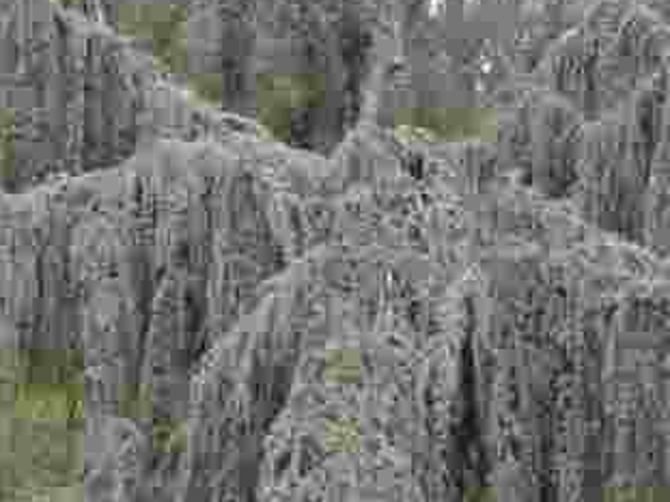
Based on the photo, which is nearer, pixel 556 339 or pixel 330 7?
pixel 556 339

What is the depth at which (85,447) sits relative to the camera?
6151 mm

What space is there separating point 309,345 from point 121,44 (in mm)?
2825

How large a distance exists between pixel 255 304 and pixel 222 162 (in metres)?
0.82

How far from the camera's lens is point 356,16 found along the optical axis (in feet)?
52.5

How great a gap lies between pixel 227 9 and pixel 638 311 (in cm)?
1148

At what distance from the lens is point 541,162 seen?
257 inches

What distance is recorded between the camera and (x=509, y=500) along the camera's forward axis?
16.8 ft

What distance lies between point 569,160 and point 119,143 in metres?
2.22

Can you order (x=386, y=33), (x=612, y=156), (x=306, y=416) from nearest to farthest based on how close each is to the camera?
(x=306, y=416) → (x=612, y=156) → (x=386, y=33)

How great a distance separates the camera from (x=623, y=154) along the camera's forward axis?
612cm

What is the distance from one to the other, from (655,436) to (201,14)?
12796 mm

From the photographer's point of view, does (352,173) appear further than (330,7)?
No

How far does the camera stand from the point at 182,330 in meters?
6.36

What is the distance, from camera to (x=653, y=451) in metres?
4.73

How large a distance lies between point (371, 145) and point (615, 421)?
180 centimetres

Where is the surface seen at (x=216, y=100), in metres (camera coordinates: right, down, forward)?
(-1.19, -1.54, 17.15)

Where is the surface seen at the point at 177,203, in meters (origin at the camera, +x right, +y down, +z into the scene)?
(-0.59, -0.18, 6.38)

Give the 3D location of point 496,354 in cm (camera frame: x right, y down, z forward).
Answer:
(50, 32, 516)

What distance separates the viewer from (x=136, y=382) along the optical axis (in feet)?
20.7

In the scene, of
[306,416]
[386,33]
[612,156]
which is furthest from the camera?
[386,33]

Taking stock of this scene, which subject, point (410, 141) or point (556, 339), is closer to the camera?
point (556, 339)

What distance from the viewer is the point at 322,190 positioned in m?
6.56
